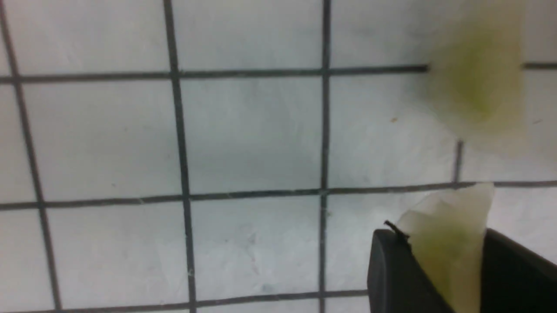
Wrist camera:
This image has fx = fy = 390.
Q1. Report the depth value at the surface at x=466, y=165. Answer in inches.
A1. 5.7

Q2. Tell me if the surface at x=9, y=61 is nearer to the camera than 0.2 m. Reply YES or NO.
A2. YES

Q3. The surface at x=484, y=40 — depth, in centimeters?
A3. 13.5

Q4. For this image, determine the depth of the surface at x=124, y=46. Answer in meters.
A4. 0.124

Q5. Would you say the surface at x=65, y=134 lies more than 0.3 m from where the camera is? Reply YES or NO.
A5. NO

